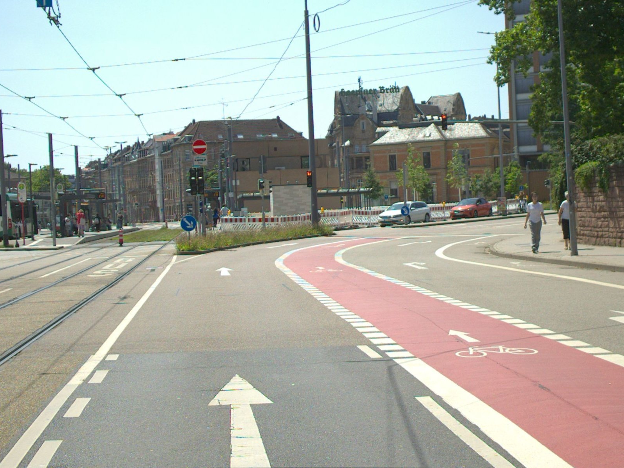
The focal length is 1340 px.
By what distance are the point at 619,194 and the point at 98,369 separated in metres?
28.7

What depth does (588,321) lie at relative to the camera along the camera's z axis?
54.2 ft

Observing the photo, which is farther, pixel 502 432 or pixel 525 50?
pixel 525 50

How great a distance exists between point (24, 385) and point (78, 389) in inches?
23.2

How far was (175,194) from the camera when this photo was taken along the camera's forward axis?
49.3 meters

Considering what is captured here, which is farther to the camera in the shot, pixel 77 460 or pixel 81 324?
pixel 81 324

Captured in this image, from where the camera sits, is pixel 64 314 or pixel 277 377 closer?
pixel 277 377

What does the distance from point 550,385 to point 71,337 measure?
295 inches

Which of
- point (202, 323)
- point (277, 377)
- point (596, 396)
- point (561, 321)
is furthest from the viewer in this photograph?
point (202, 323)

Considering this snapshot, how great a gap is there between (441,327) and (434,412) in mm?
6712

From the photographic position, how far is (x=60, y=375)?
41.3 feet

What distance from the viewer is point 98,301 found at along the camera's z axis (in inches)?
917

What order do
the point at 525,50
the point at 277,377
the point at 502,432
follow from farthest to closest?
the point at 525,50 → the point at 277,377 → the point at 502,432

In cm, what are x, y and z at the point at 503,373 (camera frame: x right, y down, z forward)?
(167, 121, 1165)

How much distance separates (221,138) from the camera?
53429 mm

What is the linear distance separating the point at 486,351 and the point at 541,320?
11.1 ft

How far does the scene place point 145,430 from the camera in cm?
919

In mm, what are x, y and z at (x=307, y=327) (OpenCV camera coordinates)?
(-58, 1179, 16882)

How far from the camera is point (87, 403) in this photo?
1060 cm

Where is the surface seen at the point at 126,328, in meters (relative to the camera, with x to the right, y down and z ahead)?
(-2.44, 1.23, 17.59)

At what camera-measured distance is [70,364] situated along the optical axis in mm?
13417

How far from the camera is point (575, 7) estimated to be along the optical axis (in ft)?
131

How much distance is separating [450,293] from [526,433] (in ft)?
46.7
